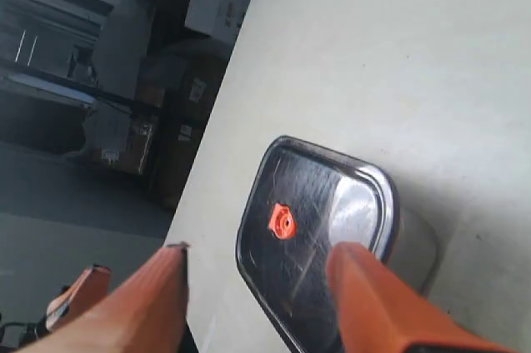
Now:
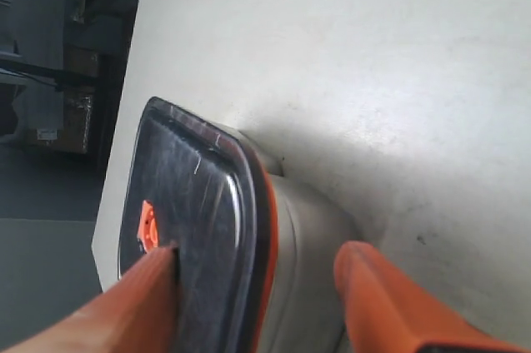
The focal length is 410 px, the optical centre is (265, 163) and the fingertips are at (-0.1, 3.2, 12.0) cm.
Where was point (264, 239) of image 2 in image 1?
[397, 223]
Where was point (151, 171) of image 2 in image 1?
[285, 183]
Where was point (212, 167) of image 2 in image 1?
[356, 182]
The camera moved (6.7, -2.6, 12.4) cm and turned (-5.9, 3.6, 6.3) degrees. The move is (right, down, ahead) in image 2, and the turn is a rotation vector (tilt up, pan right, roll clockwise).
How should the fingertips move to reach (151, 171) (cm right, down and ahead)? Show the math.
In image 1: (285, 183)
Lens distortion: small
With the camera's turn undone = (285, 183) rotated by (5.9, -3.6, -6.3) degrees = (259, 140)
Disparity in x = 259 - 151 = 108 px
Pixels from centre = 259 - 265 = -6 px
Depth = (focal length × move right - pixels from centre × move ahead) / disparity = (410 × 6.7 - (-6) × 12.4) / 108 = (2747 - (-74.4)) / 108 = 2821.4 / 108 = 26.1 cm
Right of the camera = (x - centre x) × depth / focal length = (151 - 265) × 26.1 / 410 = -7.3 cm
Down from the camera = (y - centre y) × depth / focal length = (171 - 163) × 26.1 / 410 = 0.5 cm
From the fingertips = (right, down, depth) - fingertips = (-7.3, 0.5, 26.1) - (-0.1, 3.2, 12.0) = (-7.2, -2.7, 14.1) cm
Between the fingers? no
